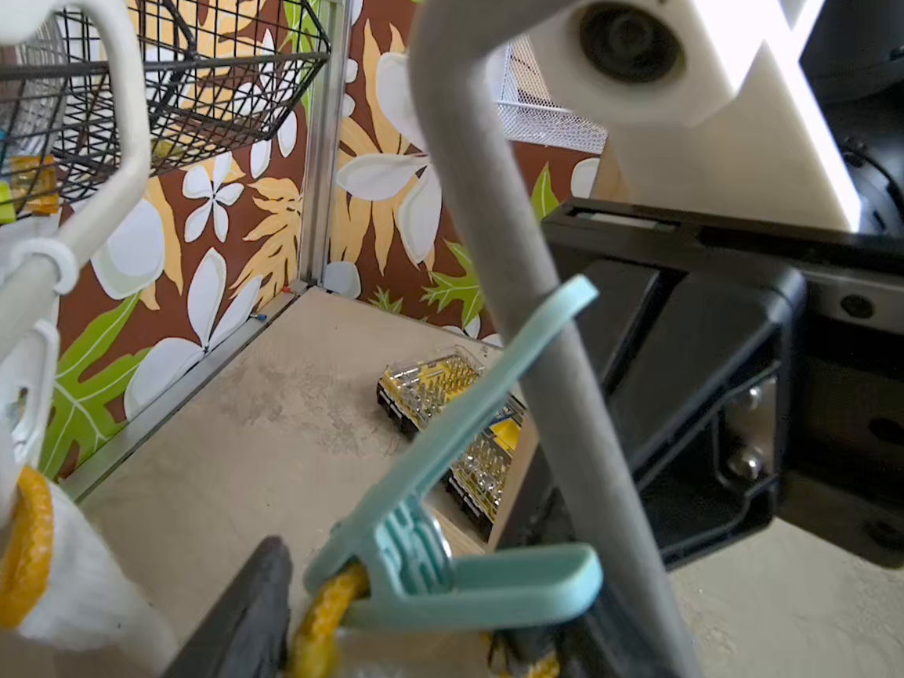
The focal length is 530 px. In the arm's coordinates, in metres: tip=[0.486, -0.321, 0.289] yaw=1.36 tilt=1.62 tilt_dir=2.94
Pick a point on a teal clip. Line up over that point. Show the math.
Teal clip: at (556, 585)
Spot straight below the gripper: (423, 566)
Error right in the picture ≈ 0.014 m
Error up in the picture ≈ -0.019 m
Picture right, in the arm's axes = (cos(yaw), sin(yaw)) = (cos(1.36), sin(1.36)) = (0.209, 0.978)
Picture up, in the arm's axes = (-sin(yaw), cos(yaw)) = (-0.978, 0.209)
Move = error right × picture right + error up × picture up = 0.014 × (0.209, 0.978) + (-0.019) × (-0.978, 0.209) = (0.022, 0.010) m
Target = tip + move = (0.486, -0.321) + (0.022, 0.010) = (0.508, -0.311) m
Distance to move = √(0.022² + 0.010²) = 0.024 m
Lined up to begin with (within 0.02 m)? 0.024 ≥ 0.02, so no
